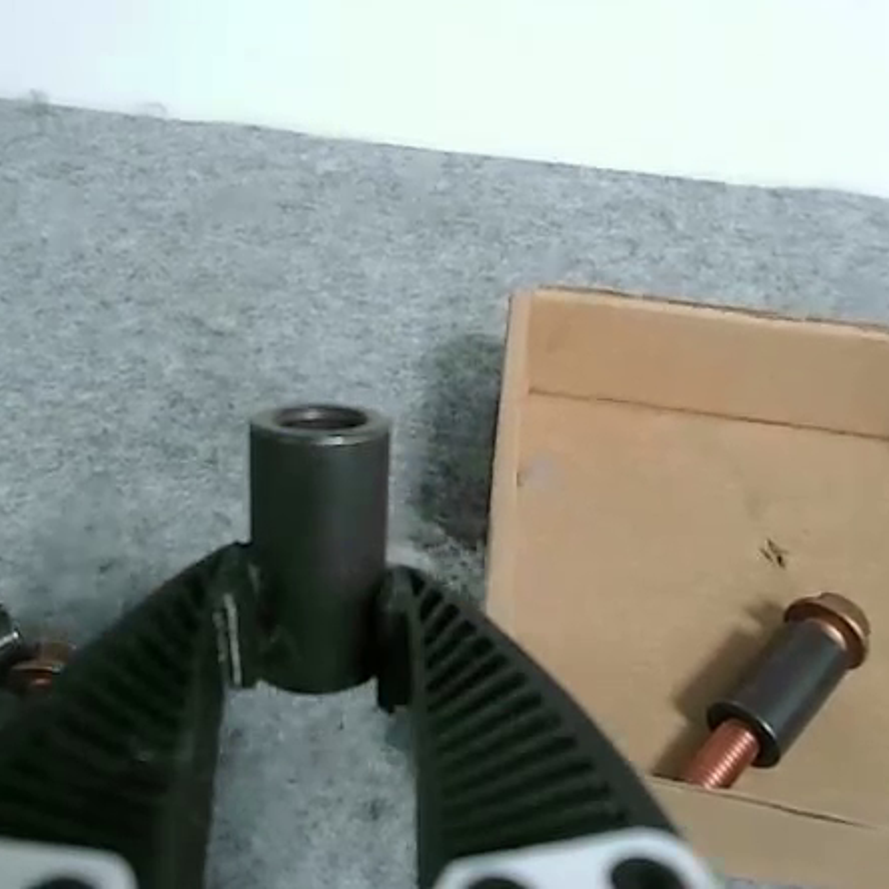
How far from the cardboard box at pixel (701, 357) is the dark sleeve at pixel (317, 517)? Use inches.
A straight line from the dark sleeve at pixel (317, 517) to the cardboard box at pixel (701, 357) would be 8.2 in long.

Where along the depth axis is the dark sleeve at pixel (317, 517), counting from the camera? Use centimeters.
In this image, the depth of the dark sleeve at pixel (317, 517) is roughly 11.9 cm.

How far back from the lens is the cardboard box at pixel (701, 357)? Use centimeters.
The estimated depth of the cardboard box at pixel (701, 357) from the camera is 29.0 cm.

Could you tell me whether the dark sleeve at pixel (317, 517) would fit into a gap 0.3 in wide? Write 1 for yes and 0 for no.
0

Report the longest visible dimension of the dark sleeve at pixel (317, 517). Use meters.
At its longest, the dark sleeve at pixel (317, 517) measures roughly 0.040 m.

